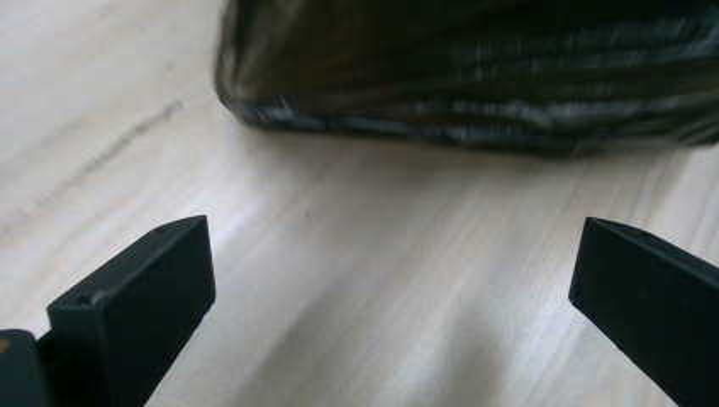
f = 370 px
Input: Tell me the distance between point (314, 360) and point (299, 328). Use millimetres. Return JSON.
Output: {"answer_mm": 11}
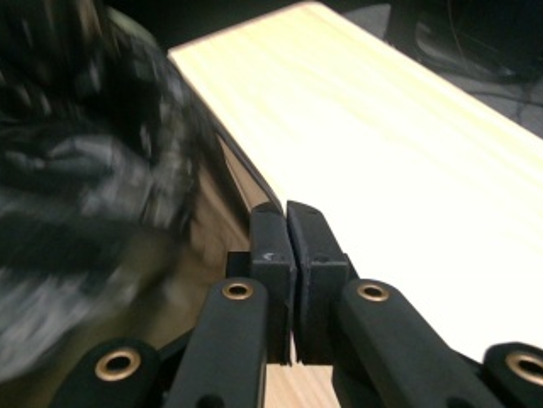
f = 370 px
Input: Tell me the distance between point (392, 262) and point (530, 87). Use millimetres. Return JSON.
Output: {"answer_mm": 1574}
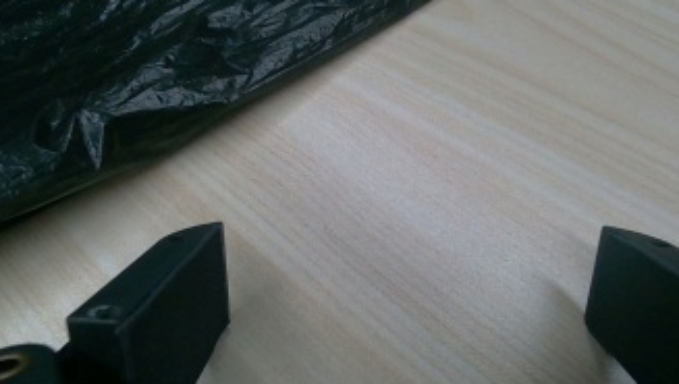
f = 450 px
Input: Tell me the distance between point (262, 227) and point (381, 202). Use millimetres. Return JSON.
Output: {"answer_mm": 37}
